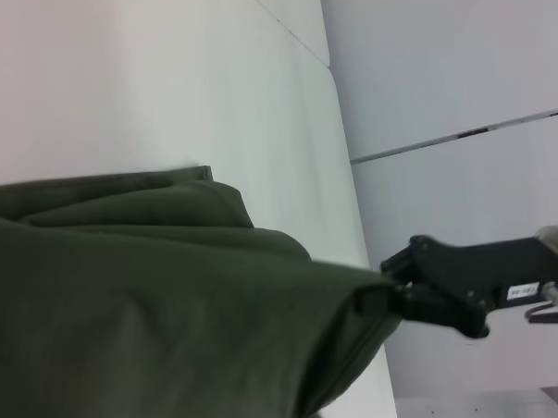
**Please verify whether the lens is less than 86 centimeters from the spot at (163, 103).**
Yes.

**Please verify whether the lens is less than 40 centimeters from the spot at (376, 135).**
No.

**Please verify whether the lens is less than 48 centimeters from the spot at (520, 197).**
No.

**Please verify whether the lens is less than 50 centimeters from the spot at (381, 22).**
No.

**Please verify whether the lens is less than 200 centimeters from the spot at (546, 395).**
Yes.

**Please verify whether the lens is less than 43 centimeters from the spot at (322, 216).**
No.

